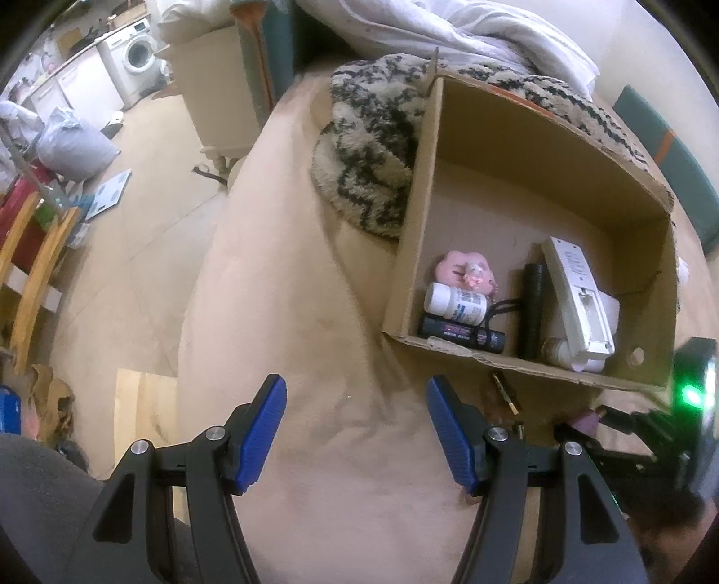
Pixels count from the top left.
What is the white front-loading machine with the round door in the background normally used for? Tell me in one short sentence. It is normally used for washing clothes.
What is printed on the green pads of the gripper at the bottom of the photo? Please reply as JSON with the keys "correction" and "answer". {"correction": "The gripper pads are blue, not green.", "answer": "Nothing appears to be printed on them."}
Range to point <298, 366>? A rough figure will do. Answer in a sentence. I'd estimate 21 cm.
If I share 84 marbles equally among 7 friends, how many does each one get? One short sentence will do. Each friend gets 12 marbles.
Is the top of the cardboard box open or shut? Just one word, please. Open
